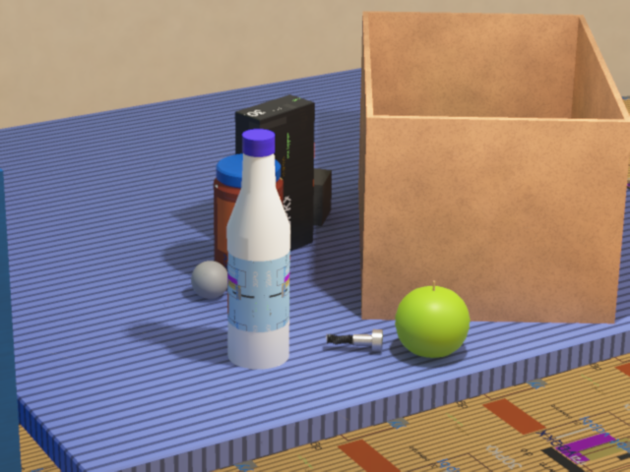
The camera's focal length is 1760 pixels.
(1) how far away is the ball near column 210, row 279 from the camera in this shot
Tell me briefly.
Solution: Somewhere near 183 cm.
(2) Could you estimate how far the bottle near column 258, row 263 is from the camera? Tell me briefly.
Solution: The depth is 166 cm.
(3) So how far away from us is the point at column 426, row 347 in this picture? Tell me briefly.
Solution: That's 170 cm.
